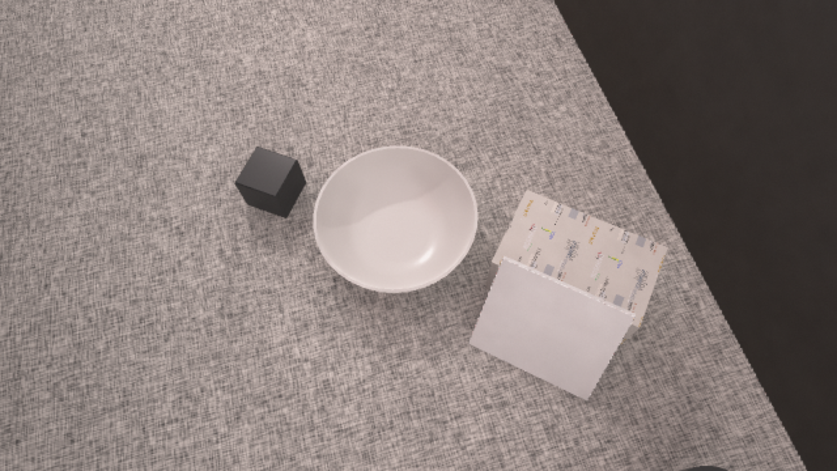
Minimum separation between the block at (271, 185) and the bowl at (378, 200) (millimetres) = 38 millimetres
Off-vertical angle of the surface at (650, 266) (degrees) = 90 degrees
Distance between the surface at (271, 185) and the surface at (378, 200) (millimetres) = 114 millimetres
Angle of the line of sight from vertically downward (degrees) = 26 degrees
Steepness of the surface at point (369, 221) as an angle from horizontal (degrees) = 4 degrees
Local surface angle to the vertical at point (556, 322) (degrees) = 38 degrees
